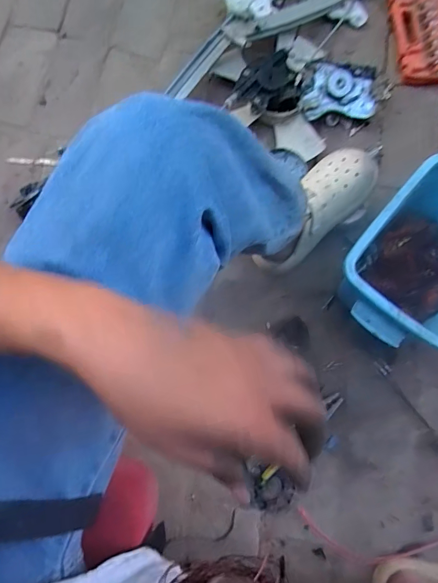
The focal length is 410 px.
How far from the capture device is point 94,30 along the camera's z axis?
90.2 centimetres

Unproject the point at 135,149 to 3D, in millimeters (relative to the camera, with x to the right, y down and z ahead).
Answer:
(-60, -101, 292)

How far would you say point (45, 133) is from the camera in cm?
82.8

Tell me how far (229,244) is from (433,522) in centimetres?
58.7

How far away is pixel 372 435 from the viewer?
2.218ft

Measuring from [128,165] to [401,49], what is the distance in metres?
0.761

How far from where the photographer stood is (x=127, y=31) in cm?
92.1

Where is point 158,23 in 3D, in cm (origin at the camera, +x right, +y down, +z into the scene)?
(-13.6, -60.2, 91.8)

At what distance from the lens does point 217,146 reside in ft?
1.098

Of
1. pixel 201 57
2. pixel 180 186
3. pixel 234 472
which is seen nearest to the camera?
pixel 234 472

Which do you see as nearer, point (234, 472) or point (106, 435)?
point (234, 472)

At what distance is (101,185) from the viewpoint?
292 mm

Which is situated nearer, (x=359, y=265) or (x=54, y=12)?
(x=359, y=265)

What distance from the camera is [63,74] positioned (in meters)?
0.897

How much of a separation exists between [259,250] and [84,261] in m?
0.345

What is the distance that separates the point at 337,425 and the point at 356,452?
0.051m

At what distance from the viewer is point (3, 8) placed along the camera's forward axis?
3.103 ft

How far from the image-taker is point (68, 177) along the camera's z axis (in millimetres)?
307

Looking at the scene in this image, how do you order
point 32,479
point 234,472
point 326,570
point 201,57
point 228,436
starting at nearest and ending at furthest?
point 228,436 < point 234,472 < point 32,479 < point 326,570 < point 201,57

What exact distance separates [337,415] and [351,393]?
0.043 meters

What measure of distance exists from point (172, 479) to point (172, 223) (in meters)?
0.517

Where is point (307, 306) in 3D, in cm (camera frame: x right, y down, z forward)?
(15.8, 2.7, 73.5)
